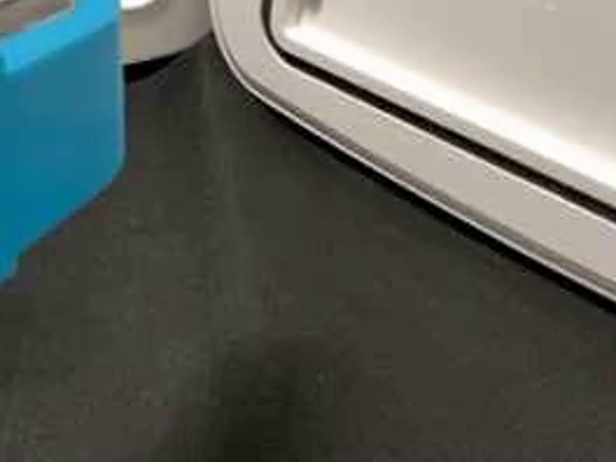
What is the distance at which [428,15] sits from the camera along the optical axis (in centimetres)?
29.8

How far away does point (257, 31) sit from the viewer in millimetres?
338

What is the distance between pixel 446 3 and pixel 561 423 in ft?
0.38

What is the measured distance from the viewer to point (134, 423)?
0.24 metres

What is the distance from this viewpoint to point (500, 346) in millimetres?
279

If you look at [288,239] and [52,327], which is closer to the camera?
[52,327]

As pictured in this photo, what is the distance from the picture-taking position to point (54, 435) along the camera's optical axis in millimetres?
232

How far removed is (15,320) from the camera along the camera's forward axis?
26.0 centimetres

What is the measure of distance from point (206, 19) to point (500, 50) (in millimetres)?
124

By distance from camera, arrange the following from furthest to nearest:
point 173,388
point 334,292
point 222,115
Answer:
point 222,115 → point 334,292 → point 173,388

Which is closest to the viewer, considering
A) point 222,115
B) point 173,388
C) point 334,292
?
point 173,388

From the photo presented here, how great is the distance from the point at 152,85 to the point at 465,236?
125 millimetres

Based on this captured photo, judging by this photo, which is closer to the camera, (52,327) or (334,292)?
(52,327)

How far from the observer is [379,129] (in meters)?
0.32

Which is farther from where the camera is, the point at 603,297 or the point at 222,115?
the point at 222,115

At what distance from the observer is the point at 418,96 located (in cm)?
30.5

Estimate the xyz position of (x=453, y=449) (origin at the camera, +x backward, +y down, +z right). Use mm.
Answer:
(-248, 50, 33)

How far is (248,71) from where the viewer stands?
350 millimetres

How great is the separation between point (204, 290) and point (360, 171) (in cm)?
8.1

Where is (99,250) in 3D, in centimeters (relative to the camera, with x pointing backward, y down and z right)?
(-28.6, 0.6, -5.9)

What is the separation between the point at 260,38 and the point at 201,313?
0.360 feet

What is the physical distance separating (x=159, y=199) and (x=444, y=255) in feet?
0.28

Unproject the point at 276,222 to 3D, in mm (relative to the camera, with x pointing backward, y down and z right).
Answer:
(-308, -2, -9)
